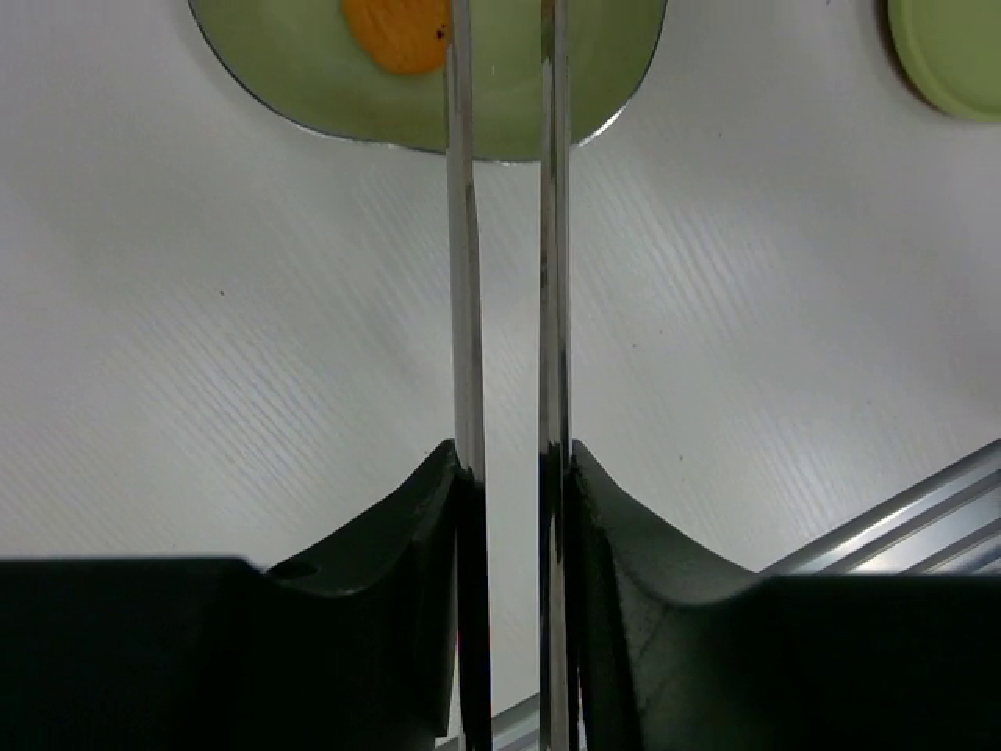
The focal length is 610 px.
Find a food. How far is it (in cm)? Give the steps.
Pixel: (401, 32)
Edge pixels: (355, 37), (448, 37)
Apparent span = 448 - 355 = 93 px
Actual span ≈ 3.1 cm
Distance from the camera = focal length · actual span / apparent span = 610 · 3.1 / 93 = 20.3 cm
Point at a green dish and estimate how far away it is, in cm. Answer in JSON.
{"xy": [290, 50], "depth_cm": 19.7}
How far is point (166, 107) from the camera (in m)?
0.21
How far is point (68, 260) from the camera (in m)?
0.22
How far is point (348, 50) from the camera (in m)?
0.21
